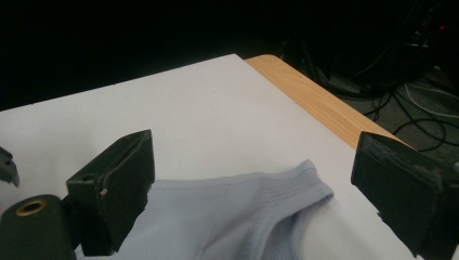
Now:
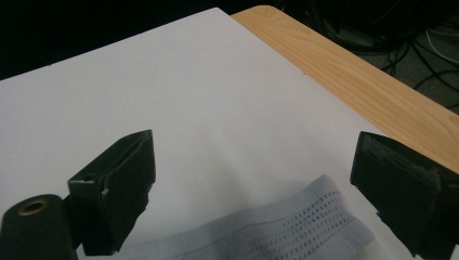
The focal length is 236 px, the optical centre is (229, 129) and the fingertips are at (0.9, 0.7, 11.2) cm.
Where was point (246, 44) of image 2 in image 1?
[255, 81]
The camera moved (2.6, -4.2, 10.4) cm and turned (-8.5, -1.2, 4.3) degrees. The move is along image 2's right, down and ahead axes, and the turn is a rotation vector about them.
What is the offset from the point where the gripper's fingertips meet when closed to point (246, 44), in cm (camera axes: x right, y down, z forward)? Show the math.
Same point in image 1: (255, 81)
Lens distortion: small, but the point shifts too little to triangulate reliably
Depth by eye ≈ 30.5 cm
Right of the camera = (x - centre x) · depth / focal length = (246 - 229) · 30.5 / 236 = 2.2 cm
Down from the camera = (y - centre y) · depth / focal length = (44 - 129) · 30.5 / 236 = -11.0 cm
Offset = (right, down, depth) - fingertips = (2.2, -11.0, 30.5) - (0.9, 0.7, 11.2) = (1.3, -11.7, 19.3) cm
Between the fingers? no
